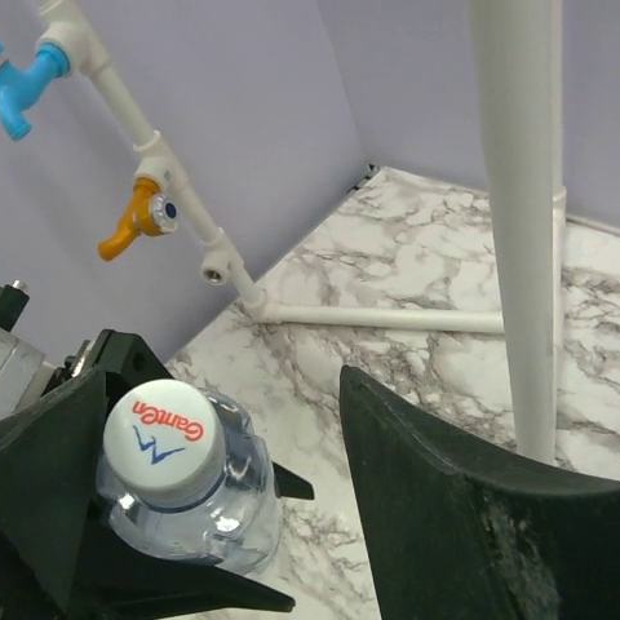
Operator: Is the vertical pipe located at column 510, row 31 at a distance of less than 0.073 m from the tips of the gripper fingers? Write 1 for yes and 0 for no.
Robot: 0
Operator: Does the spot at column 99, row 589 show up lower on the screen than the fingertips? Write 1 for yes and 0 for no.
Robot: 1
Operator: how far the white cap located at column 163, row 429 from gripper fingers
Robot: ~2.5 cm
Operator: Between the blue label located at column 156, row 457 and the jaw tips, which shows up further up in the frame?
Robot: The jaw tips
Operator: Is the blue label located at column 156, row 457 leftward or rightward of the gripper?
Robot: Left
